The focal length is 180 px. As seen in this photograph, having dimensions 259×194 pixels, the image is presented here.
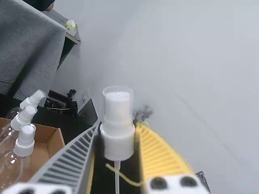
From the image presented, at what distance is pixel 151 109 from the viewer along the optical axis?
1027mm

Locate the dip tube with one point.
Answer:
[116,178]

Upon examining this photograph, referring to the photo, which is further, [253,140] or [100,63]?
[100,63]

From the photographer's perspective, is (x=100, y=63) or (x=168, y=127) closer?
(x=168, y=127)

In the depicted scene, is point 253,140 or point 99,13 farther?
point 99,13

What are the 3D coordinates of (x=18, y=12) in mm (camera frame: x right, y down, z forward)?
(-304, -236, 522)

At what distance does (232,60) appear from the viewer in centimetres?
77.9

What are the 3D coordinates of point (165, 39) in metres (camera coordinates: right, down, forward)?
(0.242, -0.330, 1.087)

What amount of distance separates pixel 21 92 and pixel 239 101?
80.0cm

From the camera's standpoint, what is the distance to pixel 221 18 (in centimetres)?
86.6

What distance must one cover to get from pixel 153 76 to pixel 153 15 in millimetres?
437

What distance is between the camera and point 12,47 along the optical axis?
57.4 cm

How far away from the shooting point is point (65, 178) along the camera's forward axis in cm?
7.9

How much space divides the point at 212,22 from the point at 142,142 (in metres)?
0.96

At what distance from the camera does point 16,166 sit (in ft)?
0.85

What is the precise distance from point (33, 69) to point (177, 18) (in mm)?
828

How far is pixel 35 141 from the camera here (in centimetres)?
42.2

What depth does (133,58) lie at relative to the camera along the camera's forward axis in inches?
49.69
